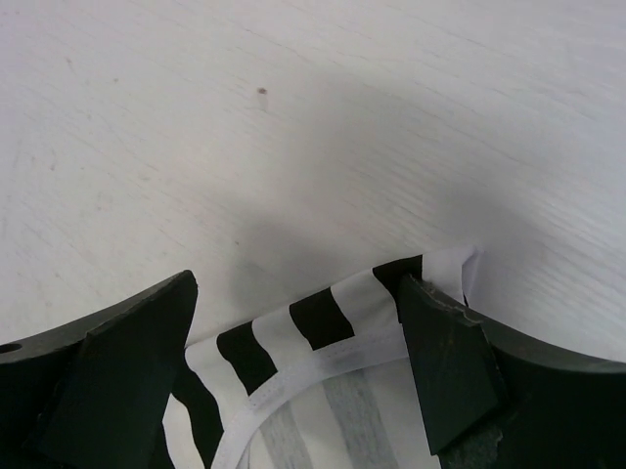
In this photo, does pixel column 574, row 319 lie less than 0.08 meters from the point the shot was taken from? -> no
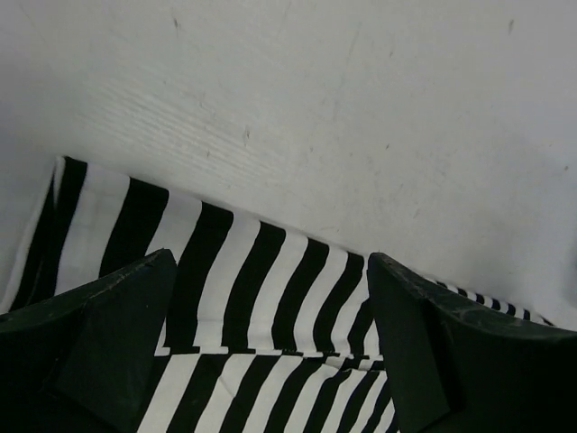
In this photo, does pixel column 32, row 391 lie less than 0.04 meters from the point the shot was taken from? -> no
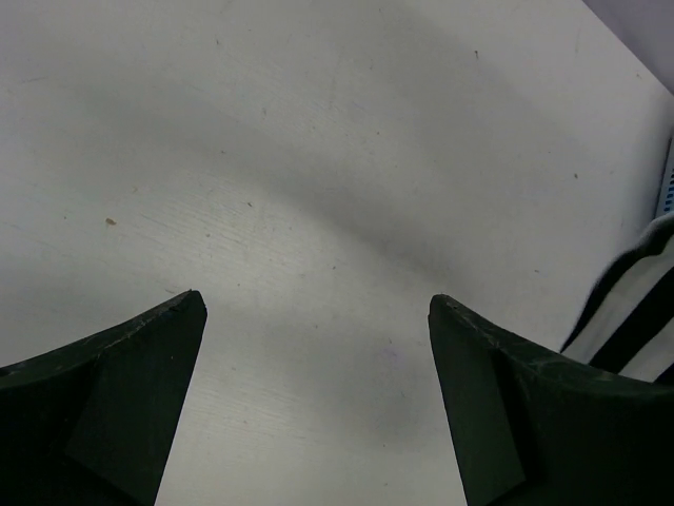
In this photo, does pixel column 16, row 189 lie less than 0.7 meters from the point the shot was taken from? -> yes
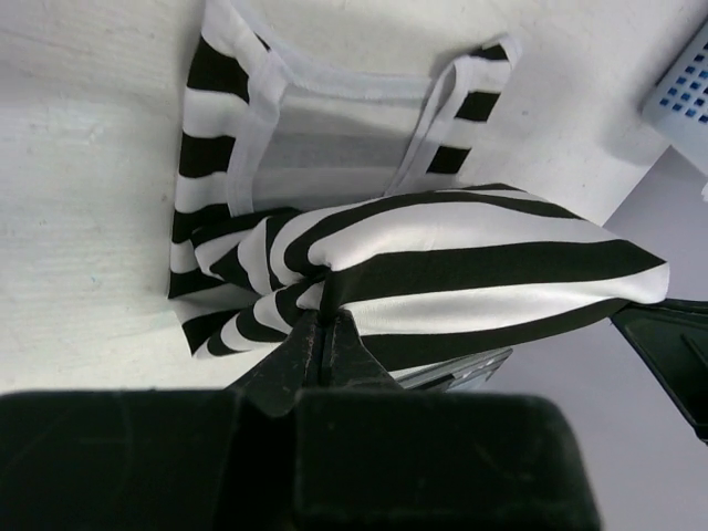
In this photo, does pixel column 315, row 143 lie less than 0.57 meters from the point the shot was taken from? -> yes
